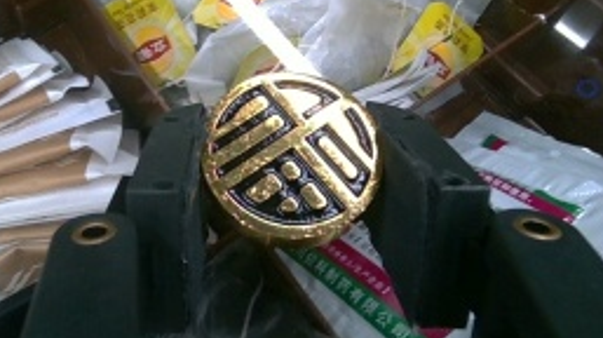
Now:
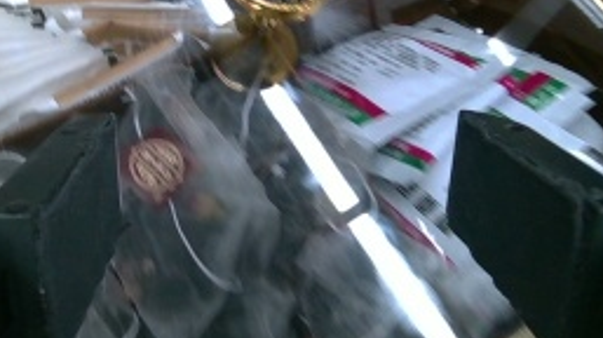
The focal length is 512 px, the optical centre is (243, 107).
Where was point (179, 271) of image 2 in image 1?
out of view
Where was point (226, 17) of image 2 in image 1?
hidden
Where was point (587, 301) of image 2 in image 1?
on the gripper
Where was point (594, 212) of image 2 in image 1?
on the gripper
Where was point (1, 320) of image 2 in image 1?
on the gripper
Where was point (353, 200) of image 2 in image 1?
out of view
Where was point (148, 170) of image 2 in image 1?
out of view
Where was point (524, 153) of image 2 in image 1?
on the gripper
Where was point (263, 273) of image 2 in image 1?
out of view
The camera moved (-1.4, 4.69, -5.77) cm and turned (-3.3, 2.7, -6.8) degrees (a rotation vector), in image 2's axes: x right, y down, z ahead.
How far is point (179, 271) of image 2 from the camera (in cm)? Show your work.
Same point in image 1: out of view, so can't triangulate
Depth ~ 13.8 cm
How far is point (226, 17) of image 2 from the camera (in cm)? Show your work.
Same point in image 1: hidden, so can't triangulate
Depth ~ 17.7 cm
